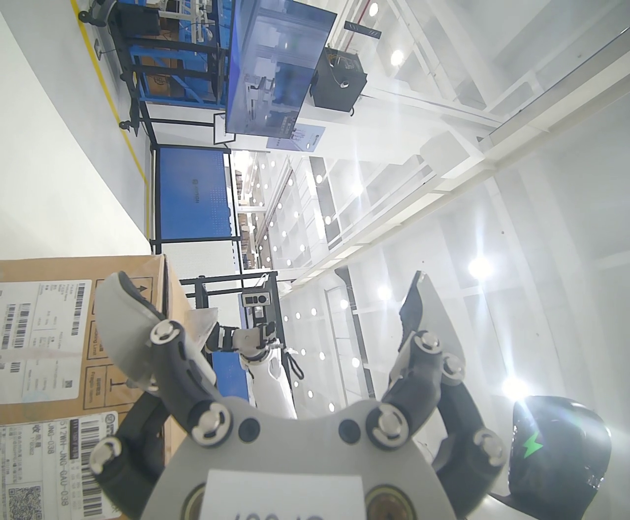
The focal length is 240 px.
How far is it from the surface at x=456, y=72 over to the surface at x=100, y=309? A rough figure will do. about 220in
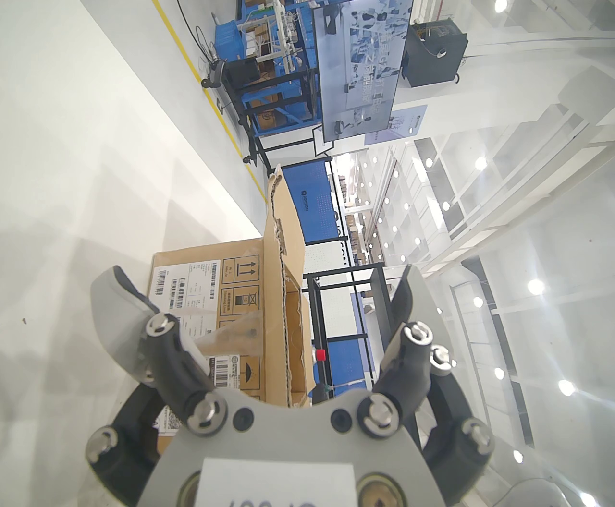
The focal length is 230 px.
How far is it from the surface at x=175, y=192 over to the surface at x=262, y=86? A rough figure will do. about 103in
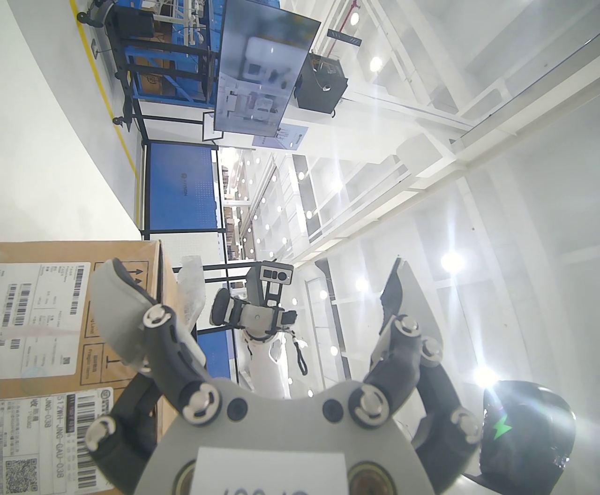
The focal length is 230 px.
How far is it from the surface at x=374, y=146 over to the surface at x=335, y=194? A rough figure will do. about 53in
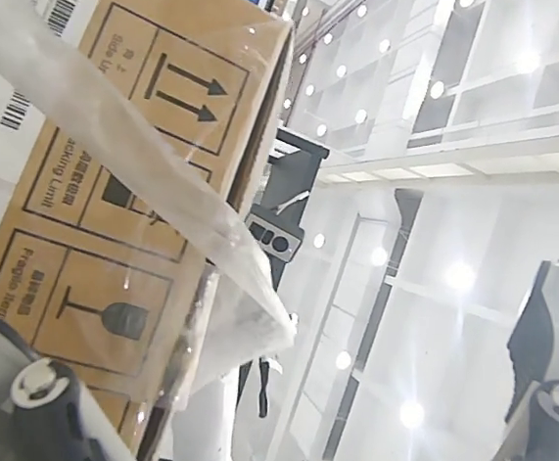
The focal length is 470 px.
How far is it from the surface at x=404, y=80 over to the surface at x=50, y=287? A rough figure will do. about 223in
